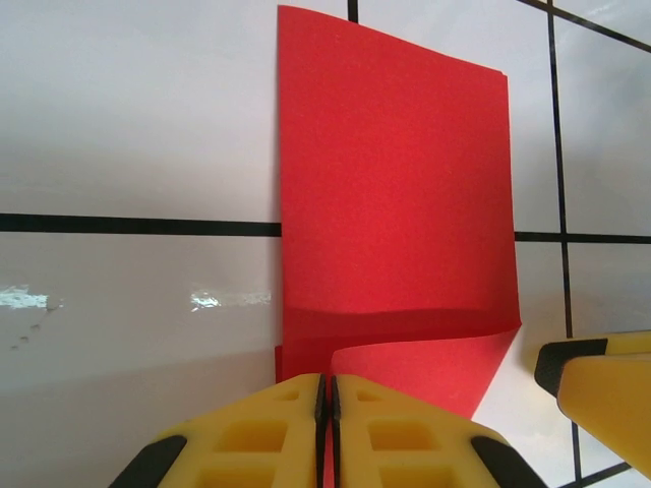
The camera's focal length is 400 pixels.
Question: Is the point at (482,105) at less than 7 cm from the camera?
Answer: no

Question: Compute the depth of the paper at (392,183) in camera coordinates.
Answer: approximately 13.1 cm

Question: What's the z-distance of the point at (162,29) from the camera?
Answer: approximately 10.3 cm

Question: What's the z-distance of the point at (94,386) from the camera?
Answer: approximately 9.2 cm

